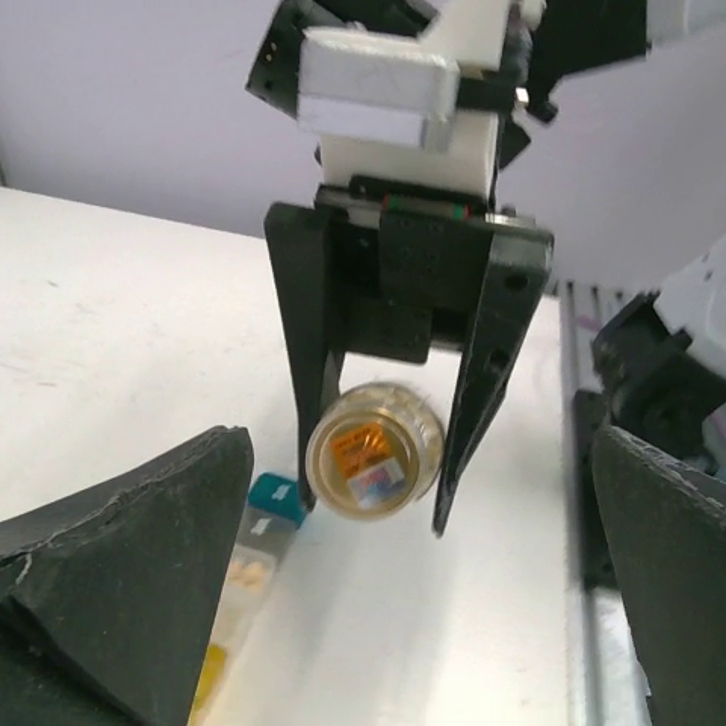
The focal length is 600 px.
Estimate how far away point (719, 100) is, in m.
0.567
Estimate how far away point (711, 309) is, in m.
0.345
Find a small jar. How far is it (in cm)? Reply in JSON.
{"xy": [375, 449], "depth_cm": 19.8}
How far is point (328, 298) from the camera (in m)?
0.224
